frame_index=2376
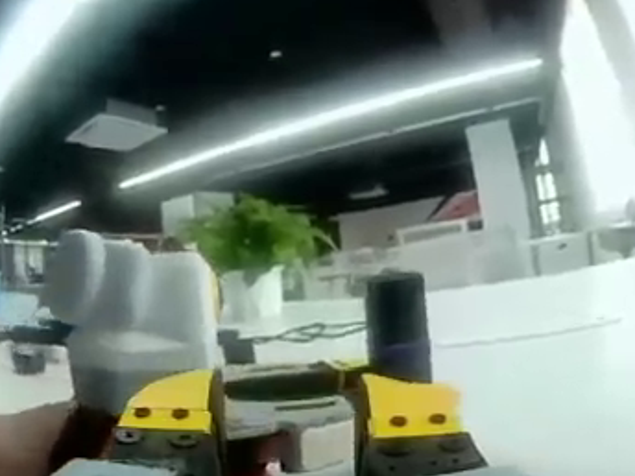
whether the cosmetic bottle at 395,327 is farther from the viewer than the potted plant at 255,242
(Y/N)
N
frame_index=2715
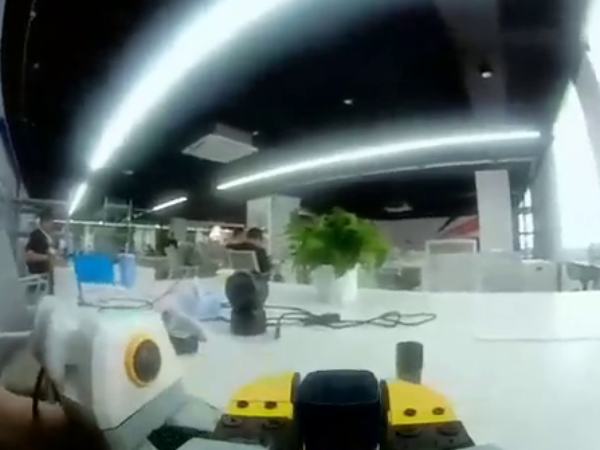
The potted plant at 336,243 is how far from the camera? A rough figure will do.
0.9 m
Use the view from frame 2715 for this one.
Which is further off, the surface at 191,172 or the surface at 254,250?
The surface at 191,172
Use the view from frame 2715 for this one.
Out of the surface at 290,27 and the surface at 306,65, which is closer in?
The surface at 290,27
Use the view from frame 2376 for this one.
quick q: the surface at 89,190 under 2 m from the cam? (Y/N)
N
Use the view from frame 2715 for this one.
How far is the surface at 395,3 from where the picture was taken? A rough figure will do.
1.5 m
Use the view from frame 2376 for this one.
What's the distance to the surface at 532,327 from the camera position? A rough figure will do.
0.5 m
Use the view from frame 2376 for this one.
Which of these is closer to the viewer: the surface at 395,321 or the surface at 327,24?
The surface at 395,321
